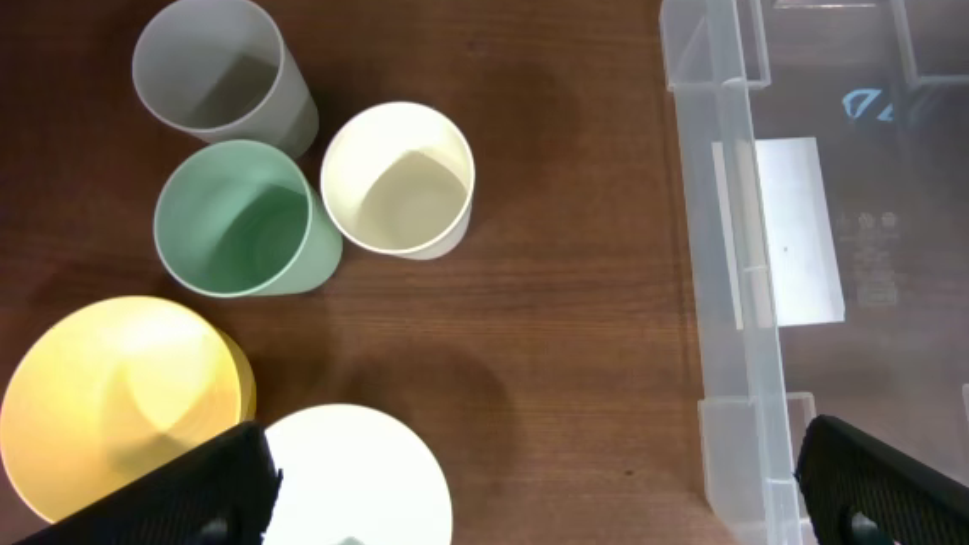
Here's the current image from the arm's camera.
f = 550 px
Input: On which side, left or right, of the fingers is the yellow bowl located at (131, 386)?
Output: left
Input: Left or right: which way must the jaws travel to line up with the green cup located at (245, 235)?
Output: left
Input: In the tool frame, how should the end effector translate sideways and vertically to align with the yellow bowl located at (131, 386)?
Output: left: 24.6 centimeters, then down: 14.1 centimeters
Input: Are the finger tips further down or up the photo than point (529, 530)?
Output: up
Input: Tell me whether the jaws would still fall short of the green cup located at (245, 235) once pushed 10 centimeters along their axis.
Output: yes
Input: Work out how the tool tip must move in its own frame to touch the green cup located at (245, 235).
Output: left: 18.0 centimeters, then down: 6.3 centimeters, then forward: 23.2 centimeters
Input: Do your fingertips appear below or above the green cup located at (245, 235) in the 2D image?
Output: below
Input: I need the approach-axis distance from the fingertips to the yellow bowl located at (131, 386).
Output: 18.6 centimeters
